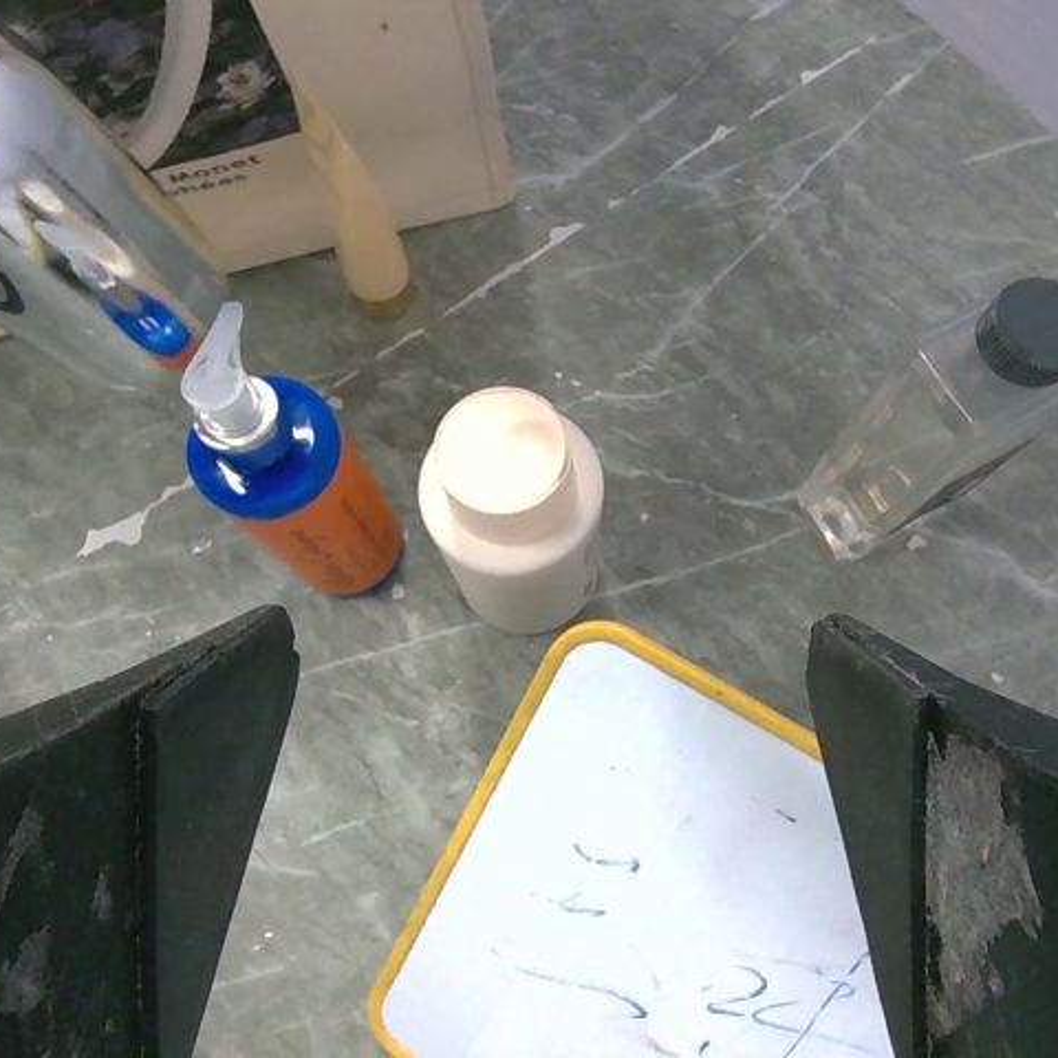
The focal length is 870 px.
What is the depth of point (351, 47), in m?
0.400
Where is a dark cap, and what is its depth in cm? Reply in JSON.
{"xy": [1037, 331], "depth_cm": 28.3}
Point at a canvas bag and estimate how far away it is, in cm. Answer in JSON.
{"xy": [400, 71], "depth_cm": 42.2}
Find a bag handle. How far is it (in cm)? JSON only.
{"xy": [195, 45], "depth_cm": 32.9}
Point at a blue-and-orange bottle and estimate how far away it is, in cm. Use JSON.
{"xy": [272, 457], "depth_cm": 30.1}
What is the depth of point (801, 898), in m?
0.289
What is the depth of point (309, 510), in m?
0.322
